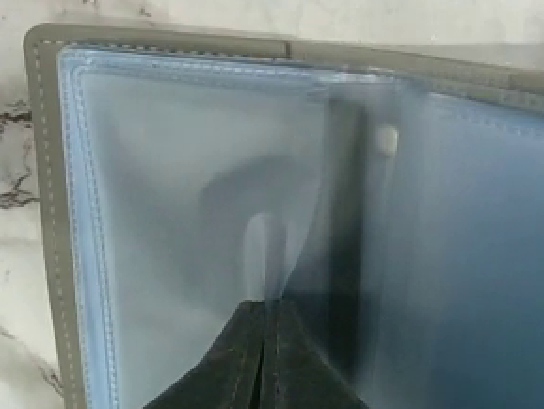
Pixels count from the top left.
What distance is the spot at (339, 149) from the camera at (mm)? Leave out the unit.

132

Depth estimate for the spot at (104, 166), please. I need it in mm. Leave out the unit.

157

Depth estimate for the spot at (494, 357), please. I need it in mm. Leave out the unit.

116

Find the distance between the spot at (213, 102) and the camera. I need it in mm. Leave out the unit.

140

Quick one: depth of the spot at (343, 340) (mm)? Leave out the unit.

143

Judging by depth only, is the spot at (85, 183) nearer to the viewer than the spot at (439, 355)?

nope

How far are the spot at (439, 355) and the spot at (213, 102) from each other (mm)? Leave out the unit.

61

